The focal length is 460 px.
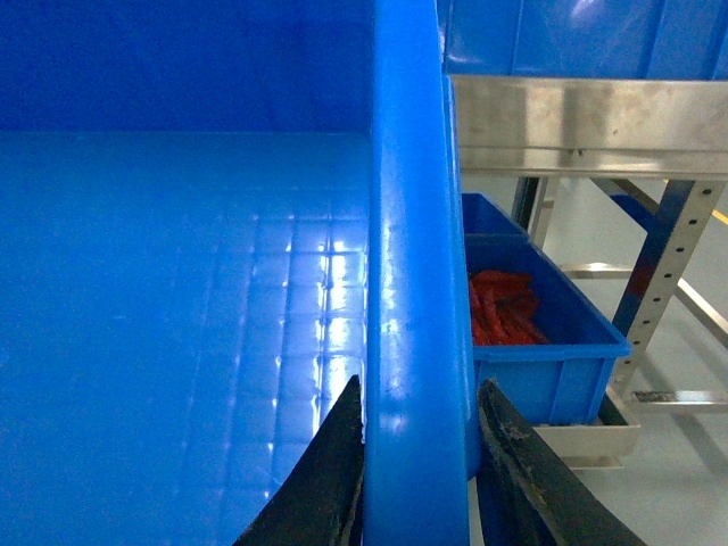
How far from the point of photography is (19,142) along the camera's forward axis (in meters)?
0.292

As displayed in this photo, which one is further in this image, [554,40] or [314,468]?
[554,40]

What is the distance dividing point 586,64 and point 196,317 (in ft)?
1.400

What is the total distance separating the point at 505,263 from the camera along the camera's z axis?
123.4 centimetres

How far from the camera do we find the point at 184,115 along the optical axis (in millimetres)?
281

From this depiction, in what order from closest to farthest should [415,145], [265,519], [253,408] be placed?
[265,519]
[415,145]
[253,408]

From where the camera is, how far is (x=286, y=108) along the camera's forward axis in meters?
0.277

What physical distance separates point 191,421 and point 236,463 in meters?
0.031

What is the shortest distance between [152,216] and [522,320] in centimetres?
95.4

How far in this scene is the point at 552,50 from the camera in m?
0.432

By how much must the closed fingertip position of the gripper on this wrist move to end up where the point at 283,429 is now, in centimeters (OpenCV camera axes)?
(-5.1, 4.8, 11.8)

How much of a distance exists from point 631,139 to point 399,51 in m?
0.470

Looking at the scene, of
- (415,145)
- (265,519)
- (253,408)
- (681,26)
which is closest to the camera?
(265,519)

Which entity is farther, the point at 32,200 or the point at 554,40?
the point at 554,40

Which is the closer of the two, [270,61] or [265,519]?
[265,519]

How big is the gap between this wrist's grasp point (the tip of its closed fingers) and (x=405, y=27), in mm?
84

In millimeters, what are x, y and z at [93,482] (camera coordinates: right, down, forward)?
(-129, 94, 212)

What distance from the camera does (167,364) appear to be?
0.775 ft

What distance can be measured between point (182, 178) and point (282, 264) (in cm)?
8.7

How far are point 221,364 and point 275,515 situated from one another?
0.185m

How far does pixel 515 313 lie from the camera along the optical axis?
43.29 inches

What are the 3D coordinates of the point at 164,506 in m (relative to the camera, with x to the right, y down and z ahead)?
(-0.094, 0.102, 0.206)

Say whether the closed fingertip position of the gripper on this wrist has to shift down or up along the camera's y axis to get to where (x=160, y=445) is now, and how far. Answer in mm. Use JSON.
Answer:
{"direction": "down", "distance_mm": 56}

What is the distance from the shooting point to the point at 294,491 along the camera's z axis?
65 millimetres

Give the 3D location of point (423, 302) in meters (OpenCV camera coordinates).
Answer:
(0.009, 0.004, 0.084)

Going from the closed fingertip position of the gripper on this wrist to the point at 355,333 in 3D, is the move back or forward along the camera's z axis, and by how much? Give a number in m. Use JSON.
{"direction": "forward", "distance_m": 0.137}

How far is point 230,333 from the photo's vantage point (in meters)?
0.242
